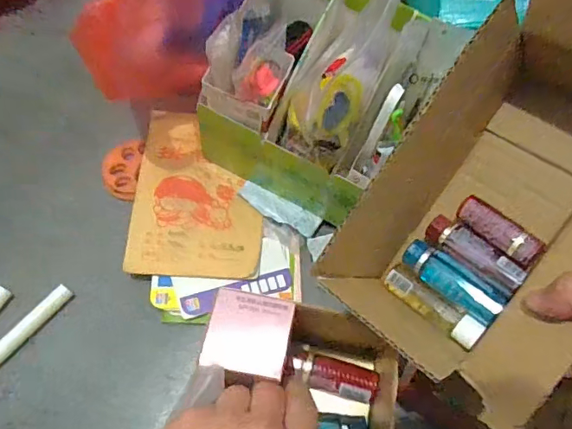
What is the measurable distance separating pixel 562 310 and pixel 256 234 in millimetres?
306

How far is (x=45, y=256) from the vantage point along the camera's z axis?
51.0 centimetres

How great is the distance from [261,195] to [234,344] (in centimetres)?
25.5

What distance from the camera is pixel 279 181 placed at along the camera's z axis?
1.652ft

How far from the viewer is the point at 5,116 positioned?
1.853ft

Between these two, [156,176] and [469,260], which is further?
[156,176]

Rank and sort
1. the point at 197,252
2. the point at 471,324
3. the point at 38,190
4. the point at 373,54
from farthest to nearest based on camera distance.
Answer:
the point at 38,190, the point at 197,252, the point at 373,54, the point at 471,324

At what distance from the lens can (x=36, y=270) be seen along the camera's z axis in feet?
1.653

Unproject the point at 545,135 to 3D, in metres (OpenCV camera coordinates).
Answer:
(0.182, -0.056, 0.342)

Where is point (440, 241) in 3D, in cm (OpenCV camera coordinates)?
(11.0, 1.9, 34.9)

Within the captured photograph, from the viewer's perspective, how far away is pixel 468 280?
32.9 cm

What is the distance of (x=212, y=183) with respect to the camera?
519mm

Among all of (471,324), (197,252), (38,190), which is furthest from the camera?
(38,190)

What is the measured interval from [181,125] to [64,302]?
0.712 feet

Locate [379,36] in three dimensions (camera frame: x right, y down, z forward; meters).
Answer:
(0.081, -0.154, 0.428)

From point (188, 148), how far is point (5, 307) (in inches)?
9.24

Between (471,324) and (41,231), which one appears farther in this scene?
(41,231)

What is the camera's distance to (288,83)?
0.432 meters

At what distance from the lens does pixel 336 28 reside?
0.436m

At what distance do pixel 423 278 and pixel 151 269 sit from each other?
0.261 meters

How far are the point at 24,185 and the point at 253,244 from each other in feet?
0.846

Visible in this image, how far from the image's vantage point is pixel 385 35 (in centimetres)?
42.5
